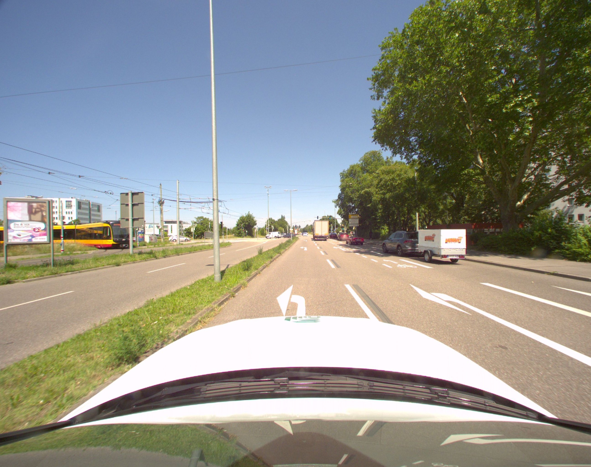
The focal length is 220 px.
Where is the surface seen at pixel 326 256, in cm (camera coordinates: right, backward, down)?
(176, -1455, 156)

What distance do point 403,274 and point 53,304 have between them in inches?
389

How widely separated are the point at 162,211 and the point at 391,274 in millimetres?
43503

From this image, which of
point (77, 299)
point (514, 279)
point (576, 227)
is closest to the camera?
point (77, 299)

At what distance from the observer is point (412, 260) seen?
11988 millimetres

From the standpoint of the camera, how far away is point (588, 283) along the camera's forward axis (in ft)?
21.3

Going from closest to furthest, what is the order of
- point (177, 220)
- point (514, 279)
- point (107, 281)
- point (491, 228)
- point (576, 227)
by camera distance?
point (514, 279) < point (107, 281) < point (576, 227) < point (491, 228) < point (177, 220)

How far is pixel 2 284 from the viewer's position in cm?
775

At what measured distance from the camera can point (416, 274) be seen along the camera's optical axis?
7.95 m

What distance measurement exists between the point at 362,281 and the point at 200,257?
12.6m

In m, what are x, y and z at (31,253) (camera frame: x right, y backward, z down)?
(-23.62, -19.48, 1.89)

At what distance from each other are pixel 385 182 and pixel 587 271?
910 inches

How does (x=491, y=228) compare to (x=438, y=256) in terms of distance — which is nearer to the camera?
(x=438, y=256)

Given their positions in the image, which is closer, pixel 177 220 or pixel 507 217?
pixel 507 217

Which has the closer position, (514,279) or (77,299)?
(77,299)

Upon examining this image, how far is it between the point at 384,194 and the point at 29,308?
102 feet

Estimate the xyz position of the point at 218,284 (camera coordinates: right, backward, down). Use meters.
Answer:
(-2.25, -6.10, 1.43)

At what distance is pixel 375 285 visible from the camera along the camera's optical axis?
251 inches

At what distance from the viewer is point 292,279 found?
23.6ft

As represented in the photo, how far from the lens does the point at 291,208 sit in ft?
125

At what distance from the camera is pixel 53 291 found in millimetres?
6480

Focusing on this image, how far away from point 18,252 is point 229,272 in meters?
24.8

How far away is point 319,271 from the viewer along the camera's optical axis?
865 cm
